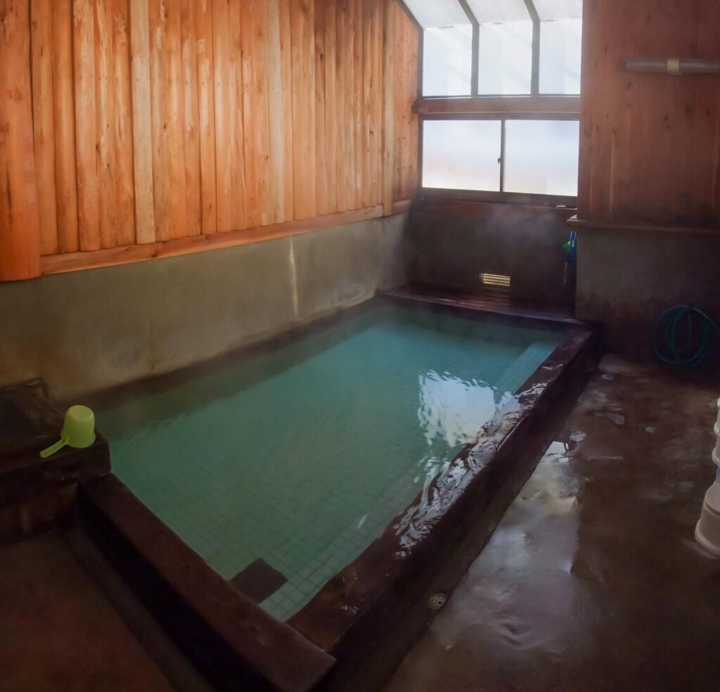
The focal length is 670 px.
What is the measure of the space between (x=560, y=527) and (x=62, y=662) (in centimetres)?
202

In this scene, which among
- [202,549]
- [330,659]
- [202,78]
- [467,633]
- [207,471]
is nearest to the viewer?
[330,659]

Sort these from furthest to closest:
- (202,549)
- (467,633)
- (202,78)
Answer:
1. (202,78)
2. (202,549)
3. (467,633)

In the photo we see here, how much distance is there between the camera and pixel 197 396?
4.42 meters

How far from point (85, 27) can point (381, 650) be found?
3.57 m

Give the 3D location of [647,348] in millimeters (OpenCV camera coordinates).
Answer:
(2173, 19, 5066)

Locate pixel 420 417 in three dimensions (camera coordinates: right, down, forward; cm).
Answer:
(38, 45, 424)

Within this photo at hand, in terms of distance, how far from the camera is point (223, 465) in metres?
3.61

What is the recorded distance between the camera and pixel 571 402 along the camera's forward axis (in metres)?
4.34

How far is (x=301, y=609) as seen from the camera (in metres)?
2.24

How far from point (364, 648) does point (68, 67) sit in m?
3.39

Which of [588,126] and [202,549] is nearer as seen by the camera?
[202,549]

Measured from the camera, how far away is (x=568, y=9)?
5891 mm

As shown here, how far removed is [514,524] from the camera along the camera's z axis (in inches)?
117

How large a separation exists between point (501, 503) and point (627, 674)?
110cm

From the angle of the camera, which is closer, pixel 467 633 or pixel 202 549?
pixel 467 633

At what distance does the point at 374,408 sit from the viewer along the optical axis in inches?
171

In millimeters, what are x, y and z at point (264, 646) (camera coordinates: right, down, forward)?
(-287, 907, 2025)

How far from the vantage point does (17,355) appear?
374cm

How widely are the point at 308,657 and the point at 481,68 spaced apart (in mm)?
5993

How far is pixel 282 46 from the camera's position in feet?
16.8

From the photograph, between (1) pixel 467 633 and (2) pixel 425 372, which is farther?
(2) pixel 425 372

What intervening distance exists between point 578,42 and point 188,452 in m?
4.97
